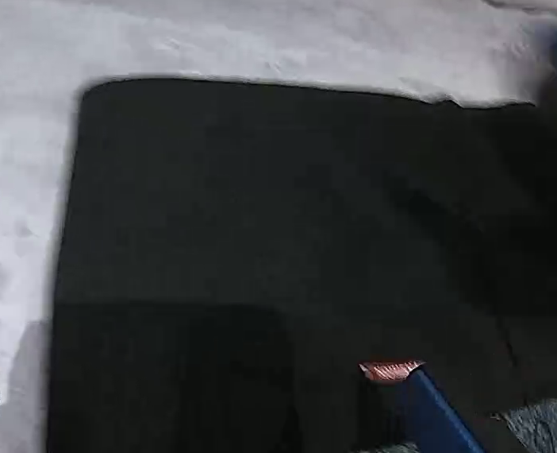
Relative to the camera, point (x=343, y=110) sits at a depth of 301 mm.
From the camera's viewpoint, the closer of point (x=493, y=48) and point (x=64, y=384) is point (x=64, y=384).
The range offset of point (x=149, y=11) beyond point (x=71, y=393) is 175 mm.
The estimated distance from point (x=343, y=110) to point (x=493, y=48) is 250 mm.
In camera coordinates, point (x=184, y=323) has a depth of 188 mm.
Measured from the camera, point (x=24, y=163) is 217 mm away.
